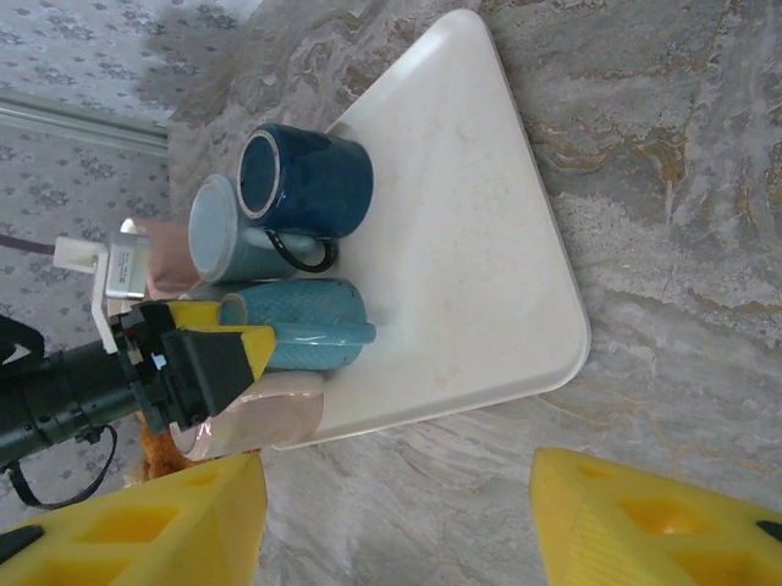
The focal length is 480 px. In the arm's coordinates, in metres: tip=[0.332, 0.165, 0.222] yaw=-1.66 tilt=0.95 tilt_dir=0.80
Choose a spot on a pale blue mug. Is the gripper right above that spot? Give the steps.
Pale blue mug: pixel (226, 238)
Going straight down, the gripper lands at: (707, 388)
Error right in the image ~ -0.333 m
Error up in the image ~ 0.120 m
Image right, in the arm's axes = (cos(yaw), sin(yaw)) = (cos(-1.66), sin(-1.66)) = (-0.089, -0.996)
Image up, in the arm's axes = (-sin(yaw), cos(yaw)) = (0.996, -0.089)
Move = error right * image right + error up * image up = -0.333 * (-0.089, -0.996) + 0.120 * (0.996, -0.089) = (0.149, 0.321) m
Target = tip + move = (0.332, 0.165) + (0.149, 0.321) = (0.481, 0.486) m
Length of the move = sqrt(0.149**2 + 0.321**2) = 0.354 m
Lined up (within 0.02 m)? 0.354 >= 0.02, so no
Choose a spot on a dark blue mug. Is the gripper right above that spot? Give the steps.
Dark blue mug: pixel (312, 177)
Going straight down, the gripper lands at: (707, 388)
Error right in the image ~ -0.236 m
Error up in the image ~ 0.155 m
Image right, in the arm's axes = (cos(yaw), sin(yaw)) = (cos(-1.66), sin(-1.66)) = (-0.089, -0.996)
Image up, in the arm's axes = (-sin(yaw), cos(yaw)) = (0.996, -0.089)
Move = error right * image right + error up * image up = -0.236 * (-0.089, -0.996) + 0.155 * (0.996, -0.089) = (0.175, 0.221) m
Target = tip + move = (0.332, 0.165) + (0.175, 0.221) = (0.507, 0.386) m
Length of the move = sqrt(0.175**2 + 0.221**2) = 0.282 m
Lined up (within 0.02 m)? 0.282 >= 0.02, so no
